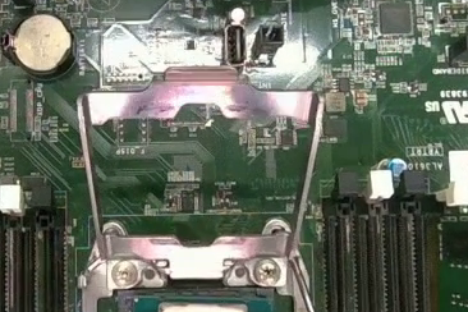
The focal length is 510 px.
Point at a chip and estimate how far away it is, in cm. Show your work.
Pixel: (394, 12)
Edge pixels: (395, 1), (395, 35)
Span in pixels = 35 - 1 = 34 px
Physical span ~ 1.2 cm
Depth = focal length * physical span / span in pixels = 510 * 1.2 / 34 = 18.0 cm
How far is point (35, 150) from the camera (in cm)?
17.5
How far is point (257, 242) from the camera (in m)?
0.165
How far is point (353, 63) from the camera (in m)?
0.176
